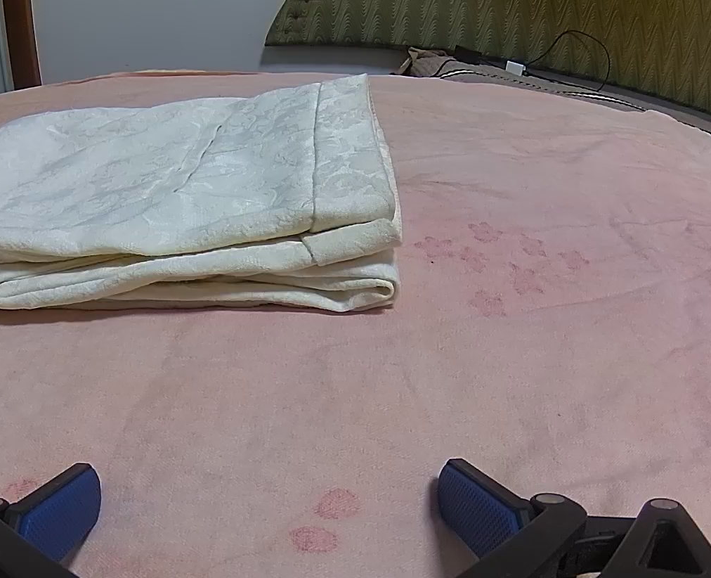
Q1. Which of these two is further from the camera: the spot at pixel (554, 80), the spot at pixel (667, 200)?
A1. spot at pixel (554, 80)

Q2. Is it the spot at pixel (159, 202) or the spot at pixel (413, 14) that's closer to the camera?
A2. spot at pixel (159, 202)

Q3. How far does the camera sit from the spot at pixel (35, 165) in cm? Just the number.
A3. 27.6

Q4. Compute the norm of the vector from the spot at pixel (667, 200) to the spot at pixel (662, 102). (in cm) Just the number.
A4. 136.1

